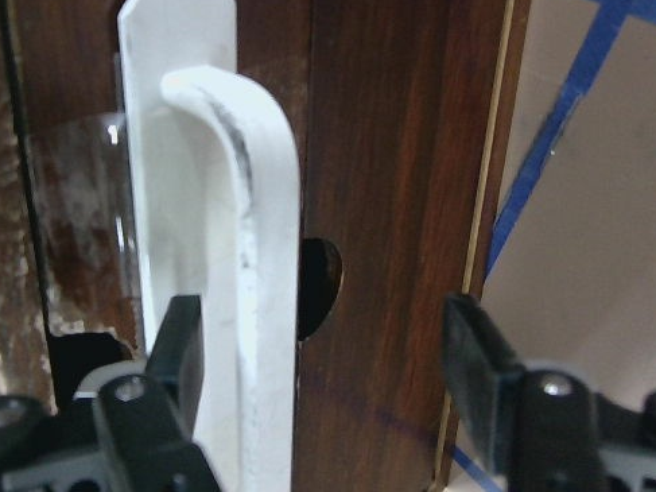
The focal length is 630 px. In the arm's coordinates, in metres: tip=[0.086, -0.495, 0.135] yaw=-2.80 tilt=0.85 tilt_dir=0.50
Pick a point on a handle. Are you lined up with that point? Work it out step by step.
Handle: pixel (240, 251)
Going straight down, the gripper lands at: (320, 319)
Gap right in the picture ~ 0.004 m
Gap up in the picture ~ 0.030 m
Picture right, in the arm's axes = (cos(yaw), sin(yaw)) = (cos(-2.80), sin(-2.80)) = (-0.942, -0.335)
Picture up, in the arm's axes = (-sin(yaw), cos(yaw)) = (0.335, -0.942)
Move = gap right * picture right + gap up * picture up = 0.004 * (-0.942, -0.335) + 0.030 * (0.335, -0.942) = (0.006, -0.030) m
Goal = tip + move = (0.086, -0.495) + (0.006, -0.030) = (0.092, -0.525) m
Length of the move = sqrt(0.006**2 + (-0.030)**2) = 0.031 m
Lined up (within 0.02 m)? 0.031 >= 0.02, so no
